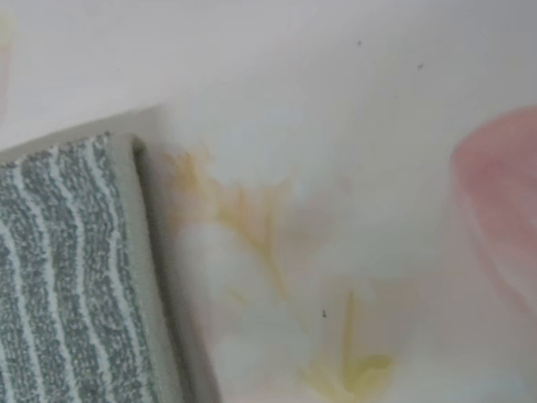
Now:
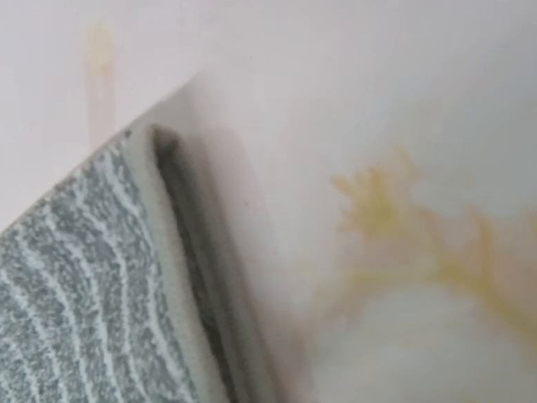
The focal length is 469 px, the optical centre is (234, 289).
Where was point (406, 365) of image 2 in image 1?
[198, 273]
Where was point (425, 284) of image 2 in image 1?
[211, 226]
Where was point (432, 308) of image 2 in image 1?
[214, 240]
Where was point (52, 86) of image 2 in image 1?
out of view
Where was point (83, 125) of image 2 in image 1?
out of view
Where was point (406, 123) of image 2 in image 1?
[207, 132]
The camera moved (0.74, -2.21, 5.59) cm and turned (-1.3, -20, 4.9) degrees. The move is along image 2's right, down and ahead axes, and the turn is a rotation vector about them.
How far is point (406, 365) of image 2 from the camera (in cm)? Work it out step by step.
Same point in image 1: (198, 273)
Lens distortion: small, but non-square pixels can throw off triangulation
Estimated depth ≈ 8.7 cm
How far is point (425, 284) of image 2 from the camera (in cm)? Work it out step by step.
Same point in image 1: (211, 226)
Lens distortion: small
With the camera's turn undone = (211, 226) rotated by (1.3, 20, -4.9) degrees = (373, 207)
Shift in y = 207 − 284 = -77 px
Pixels from centre = 207 − 289 = -82 px
Depth = (focal length × move down − pixels from centre × move ahead) ÷ shift = (469 × (-2.21) − (-82) × 5.59) ÷ (-77) = (-1036.49 − (-458.38)) ÷ (-77) = -578.11 ÷ (-77) = 7.5 cm
